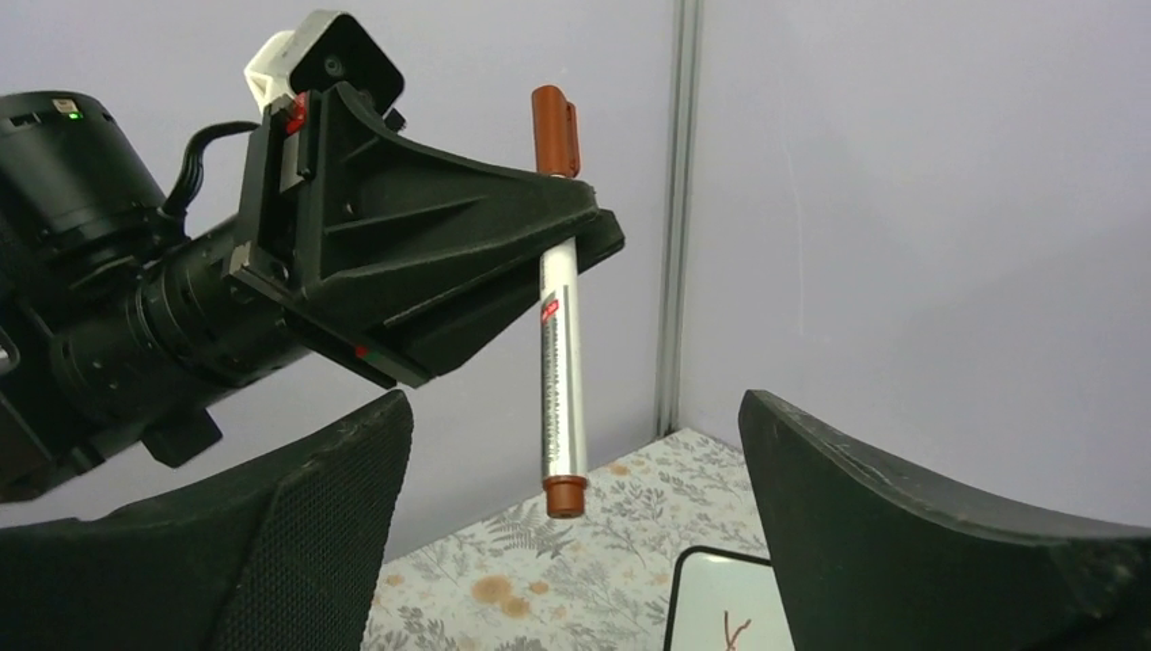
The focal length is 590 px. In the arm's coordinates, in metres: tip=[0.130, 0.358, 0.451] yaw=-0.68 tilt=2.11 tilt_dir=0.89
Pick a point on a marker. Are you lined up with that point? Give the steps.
Marker: at (553, 111)
Where the gripper would land if lowered vertically: (578, 404)
Error right in the picture ≈ -0.008 m
Error up in the picture ≈ 0.068 m
Picture right, in the arm's axes = (cos(yaw), sin(yaw)) = (cos(-0.68), sin(-0.68)) = (0.778, -0.629)
Picture up, in the arm's axes = (-sin(yaw), cos(yaw)) = (0.629, 0.778)
Move = error right * picture right + error up * picture up = -0.008 * (0.778, -0.629) + 0.068 * (0.629, 0.778) = (0.037, 0.058) m
Goal = tip + move = (0.130, 0.358) + (0.037, 0.058) = (0.167, 0.416) m
Length of the move = sqrt(0.037^2 + 0.058^2) = 0.069 m
Lined up (within 0.02 m)? 0.069 >= 0.02, so no
